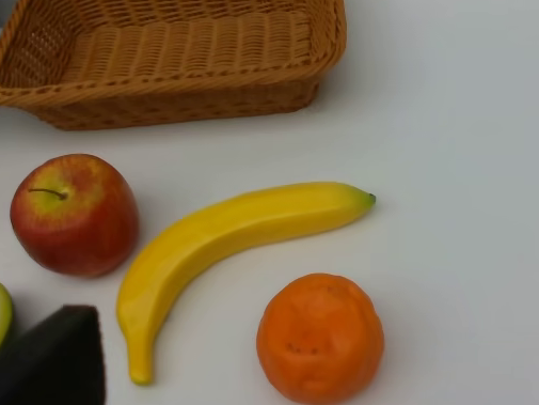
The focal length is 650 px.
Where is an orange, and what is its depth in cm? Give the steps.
Pixel: (319, 340)
Opposite edges: (291, 283), (348, 398)
Span in the image = √((348 - 291)² + (398 - 283)²) = 128 px
Real span ≈ 7.2 cm
Depth = focal length · real span / span in the image = 650 · 7.2 / 128 = 36.6 cm
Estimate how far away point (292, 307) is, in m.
0.373
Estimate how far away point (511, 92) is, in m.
0.551
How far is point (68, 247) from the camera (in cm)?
41.9
